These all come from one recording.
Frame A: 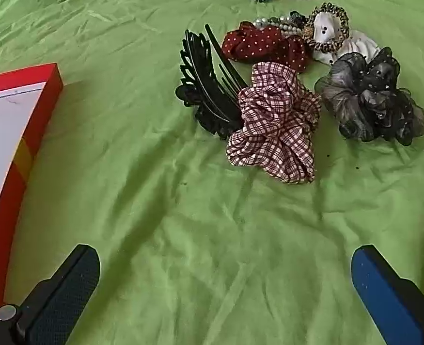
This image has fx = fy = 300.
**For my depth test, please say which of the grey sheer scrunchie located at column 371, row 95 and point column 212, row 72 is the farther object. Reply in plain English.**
Point column 212, row 72 is more distant.

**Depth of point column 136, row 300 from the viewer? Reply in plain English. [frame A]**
16.0 centimetres from the camera.

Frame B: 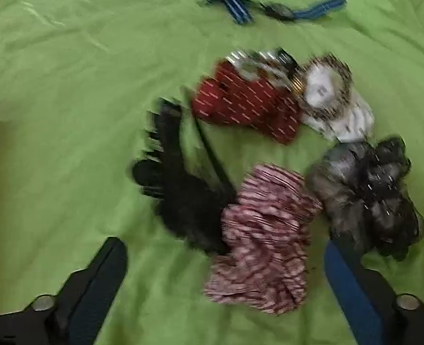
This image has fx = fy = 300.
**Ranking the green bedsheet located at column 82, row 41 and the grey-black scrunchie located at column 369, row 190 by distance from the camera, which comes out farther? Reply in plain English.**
It's the green bedsheet.

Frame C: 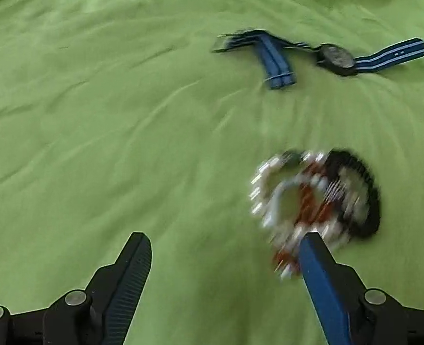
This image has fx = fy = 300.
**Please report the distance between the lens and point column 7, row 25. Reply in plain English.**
Maybe 24.2 centimetres.

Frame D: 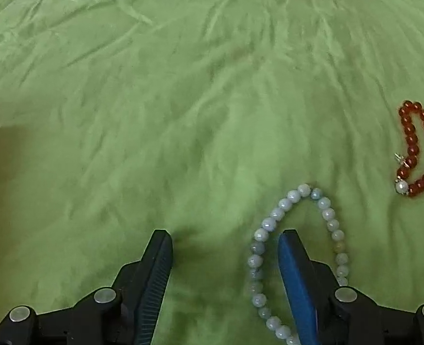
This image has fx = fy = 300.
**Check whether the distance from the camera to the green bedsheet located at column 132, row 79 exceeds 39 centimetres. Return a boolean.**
false

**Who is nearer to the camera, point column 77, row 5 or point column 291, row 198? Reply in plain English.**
I'd say point column 291, row 198.

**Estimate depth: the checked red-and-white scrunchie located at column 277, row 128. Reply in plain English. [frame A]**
The camera is 18.7 centimetres from the checked red-and-white scrunchie located at column 277, row 128.

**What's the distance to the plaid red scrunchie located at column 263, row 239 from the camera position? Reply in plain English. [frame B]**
14.2 centimetres, roughly.

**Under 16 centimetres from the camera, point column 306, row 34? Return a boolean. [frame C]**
false

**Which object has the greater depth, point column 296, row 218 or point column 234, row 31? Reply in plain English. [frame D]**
Point column 234, row 31 is farther.

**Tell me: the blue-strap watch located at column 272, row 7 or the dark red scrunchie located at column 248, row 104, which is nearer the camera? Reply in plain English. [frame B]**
The dark red scrunchie.

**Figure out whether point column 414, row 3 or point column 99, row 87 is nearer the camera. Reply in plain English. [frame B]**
The closer one is point column 99, row 87.

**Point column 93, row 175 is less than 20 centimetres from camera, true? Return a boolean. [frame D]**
true

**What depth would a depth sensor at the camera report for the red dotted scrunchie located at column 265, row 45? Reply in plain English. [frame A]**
Looks like 25.8 centimetres.

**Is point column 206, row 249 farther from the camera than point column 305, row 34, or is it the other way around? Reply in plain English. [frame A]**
That would be point column 305, row 34.

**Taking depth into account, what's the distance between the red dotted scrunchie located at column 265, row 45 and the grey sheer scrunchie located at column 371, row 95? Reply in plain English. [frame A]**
Best guess: 11.3 centimetres.

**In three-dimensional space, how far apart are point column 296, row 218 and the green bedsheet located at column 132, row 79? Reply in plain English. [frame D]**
I'd say 11.7 centimetres.

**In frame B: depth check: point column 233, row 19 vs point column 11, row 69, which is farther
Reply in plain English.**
Point column 233, row 19 sits farther back.

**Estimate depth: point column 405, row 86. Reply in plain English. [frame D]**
That's 17.9 centimetres.

